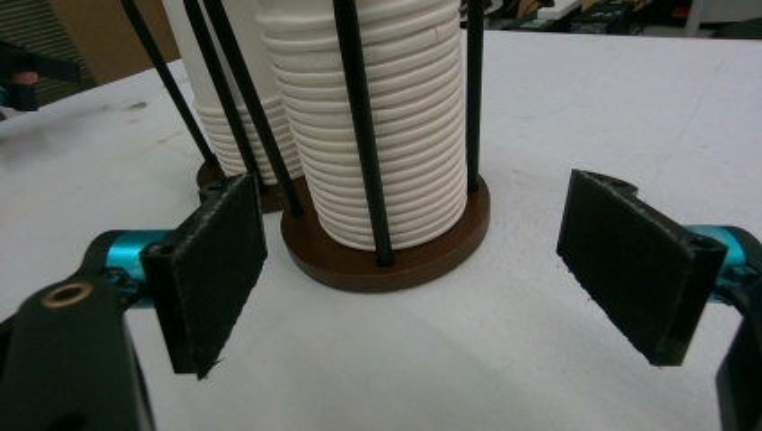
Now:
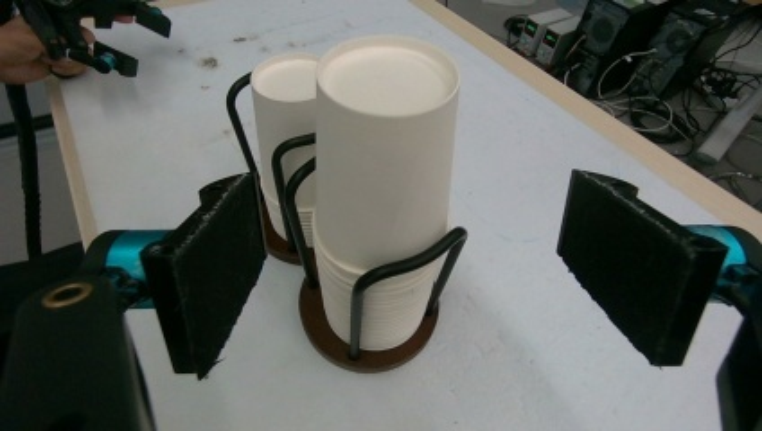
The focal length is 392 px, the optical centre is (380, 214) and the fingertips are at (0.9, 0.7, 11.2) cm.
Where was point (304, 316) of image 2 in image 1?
[293, 247]
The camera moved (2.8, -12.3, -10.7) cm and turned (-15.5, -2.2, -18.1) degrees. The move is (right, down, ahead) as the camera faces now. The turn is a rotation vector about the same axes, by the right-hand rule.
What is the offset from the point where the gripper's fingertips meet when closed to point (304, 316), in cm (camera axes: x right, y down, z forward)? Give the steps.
Same point in image 1: (293, 247)
Lens distortion: small
Without the rotation = (293, 247) rotated by (15.5, 2.2, 18.1) degrees = (318, 115)
Shift in y = 115 - 316 = -201 px
Pixels from centre = 115 - 214 = -99 px
Depth = (focal length * move down - pixels from centre * move ahead) / shift = (392 * (-12.3) - (-99) * (-10.7)) / (-201) = (-4821.6 - 1059.3) / (-201) = -5880.9 / (-201) = 29.3 cm
Right of the camera = (x - centre x) * depth / focal length = (304 - 380) * 29.3 / 392 = -5.7 cm
Down from the camera = (y - centre y) * depth / focal length = (316 - 214) * 29.3 / 392 = 7.6 cm
Offset = (right, down, depth) - fingertips = (-5.7, 7.6, 29.3) - (0.9, 0.7, 11.2) = (-6.6, 6.9, 18.1) cm
Is that point where the fingertips would close? no
